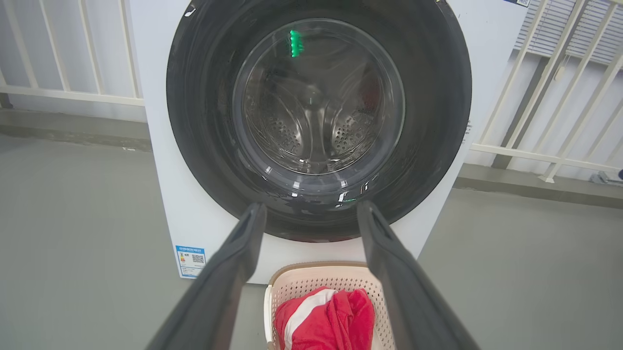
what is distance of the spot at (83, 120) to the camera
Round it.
119 cm

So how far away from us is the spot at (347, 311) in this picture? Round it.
47 cm

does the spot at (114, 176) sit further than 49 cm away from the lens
Yep

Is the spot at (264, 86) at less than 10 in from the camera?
Nope

